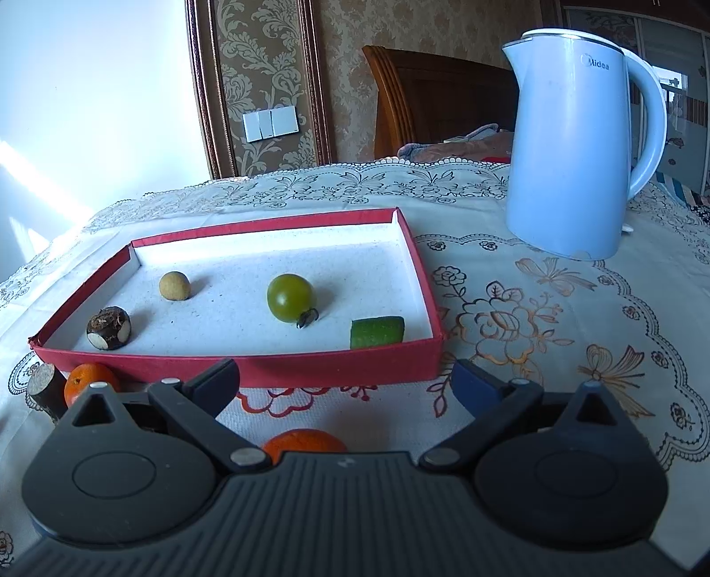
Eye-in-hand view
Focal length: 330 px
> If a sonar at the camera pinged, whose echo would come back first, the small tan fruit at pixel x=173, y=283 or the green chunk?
the green chunk
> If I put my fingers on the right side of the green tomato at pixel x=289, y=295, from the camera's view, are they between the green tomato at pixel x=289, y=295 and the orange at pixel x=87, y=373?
no
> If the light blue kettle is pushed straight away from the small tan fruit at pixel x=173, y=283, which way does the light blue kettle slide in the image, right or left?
right
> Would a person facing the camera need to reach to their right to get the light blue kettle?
no
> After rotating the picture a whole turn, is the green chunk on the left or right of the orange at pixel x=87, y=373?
right
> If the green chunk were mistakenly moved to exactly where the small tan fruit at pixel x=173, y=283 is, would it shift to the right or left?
left
